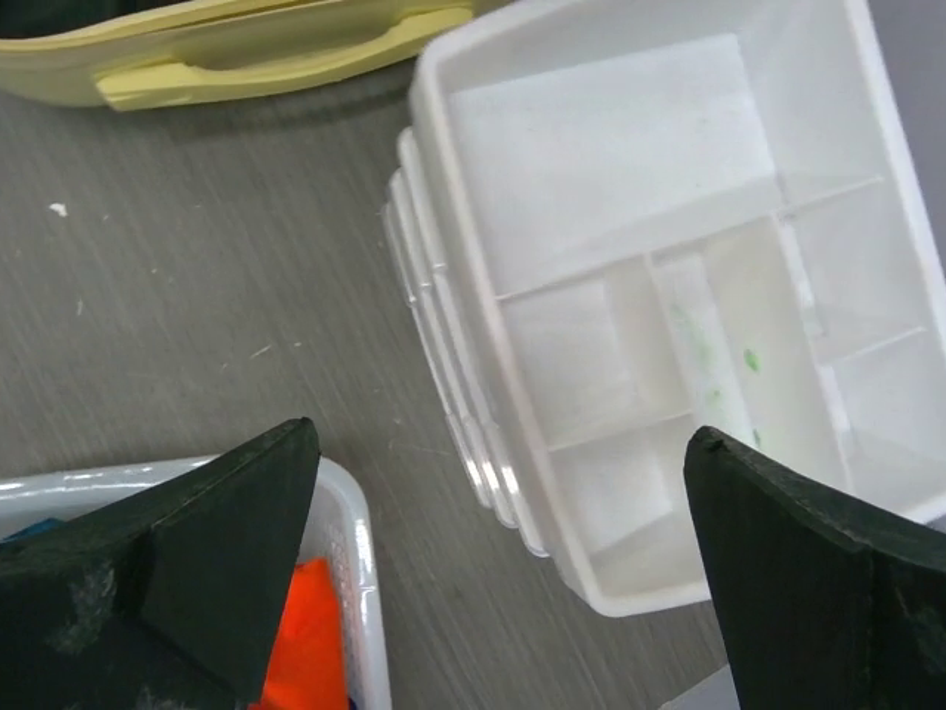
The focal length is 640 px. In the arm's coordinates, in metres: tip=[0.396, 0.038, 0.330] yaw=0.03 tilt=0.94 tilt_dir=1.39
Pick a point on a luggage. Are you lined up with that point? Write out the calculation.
Luggage: at (151, 52)
Spot straight below the gripper: (382, 406)
Error right in the picture: about -0.128 m
Error up in the picture: about 0.189 m
Picture right, in the arm's axes = (cos(yaw), sin(yaw)) = (cos(0.03), sin(0.03)) = (1.000, 0.030)
Picture up, in the arm's axes = (-sin(yaw), cos(yaw)) = (-0.030, 1.000)
Move = error right * picture right + error up * picture up = -0.128 * (1.000, 0.030) + 0.189 * (-0.030, 1.000) = (-0.134, 0.185) m
New position = tip + move = (0.396, 0.038) + (-0.134, 0.185) = (0.262, 0.223) m
Distance to move = sqrt((-0.134)^2 + 0.185^2) = 0.228 m
Lined up (within 0.02 m)? 0.228 >= 0.02, so no
